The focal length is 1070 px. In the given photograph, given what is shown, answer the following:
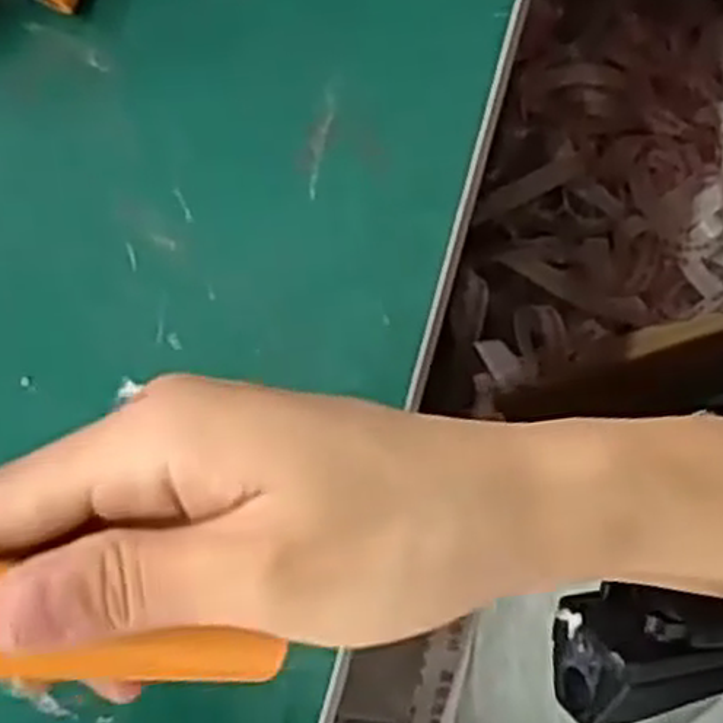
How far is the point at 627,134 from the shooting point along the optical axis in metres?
0.883

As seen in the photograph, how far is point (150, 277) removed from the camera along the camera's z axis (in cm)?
32.7

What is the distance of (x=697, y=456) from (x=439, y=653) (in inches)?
10.36

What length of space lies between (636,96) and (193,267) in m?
0.647

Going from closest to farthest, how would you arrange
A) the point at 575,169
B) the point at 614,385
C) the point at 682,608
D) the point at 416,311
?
the point at 682,608 → the point at 416,311 → the point at 614,385 → the point at 575,169

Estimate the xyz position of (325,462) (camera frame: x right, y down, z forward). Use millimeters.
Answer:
(-6, 18, 195)

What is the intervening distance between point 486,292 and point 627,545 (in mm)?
624

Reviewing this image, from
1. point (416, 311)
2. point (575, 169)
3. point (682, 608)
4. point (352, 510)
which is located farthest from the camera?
point (575, 169)

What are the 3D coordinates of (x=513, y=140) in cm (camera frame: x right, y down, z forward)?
(12.3, -17.7, 85.0)

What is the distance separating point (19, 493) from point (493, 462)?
0.291ft

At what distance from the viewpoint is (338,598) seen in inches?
7.47

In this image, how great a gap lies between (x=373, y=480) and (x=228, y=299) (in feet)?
0.457

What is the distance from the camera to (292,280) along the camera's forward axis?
318 millimetres

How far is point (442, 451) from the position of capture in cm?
20.2

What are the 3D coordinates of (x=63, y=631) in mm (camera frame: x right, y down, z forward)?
(-53, 48, 193)

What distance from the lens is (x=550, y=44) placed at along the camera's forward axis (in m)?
0.840

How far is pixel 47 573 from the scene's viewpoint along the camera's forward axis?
0.194 m

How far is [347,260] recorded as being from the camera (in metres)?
0.315

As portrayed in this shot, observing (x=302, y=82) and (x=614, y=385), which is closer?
(x=302, y=82)

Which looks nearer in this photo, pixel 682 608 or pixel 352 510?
pixel 352 510

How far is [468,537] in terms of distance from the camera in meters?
0.195

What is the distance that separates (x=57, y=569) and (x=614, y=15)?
81.9cm
